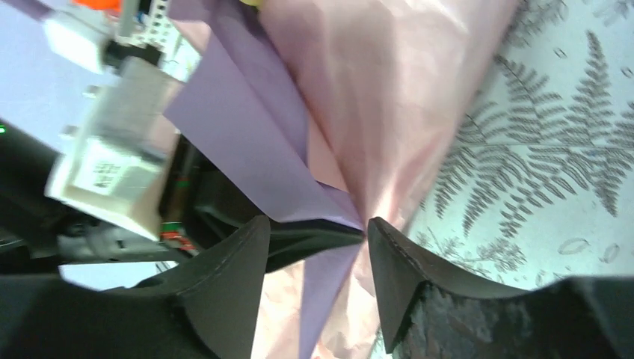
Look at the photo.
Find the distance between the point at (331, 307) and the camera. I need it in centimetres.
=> About 25.4 cm.
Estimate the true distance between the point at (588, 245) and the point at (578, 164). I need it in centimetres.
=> About 3.7 cm.
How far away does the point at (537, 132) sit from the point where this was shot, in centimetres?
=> About 15.5 cm.
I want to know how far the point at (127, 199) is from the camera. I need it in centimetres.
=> About 13.2 cm.
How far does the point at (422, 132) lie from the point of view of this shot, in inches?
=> About 7.6 in.
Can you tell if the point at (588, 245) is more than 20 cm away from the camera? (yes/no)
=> No.
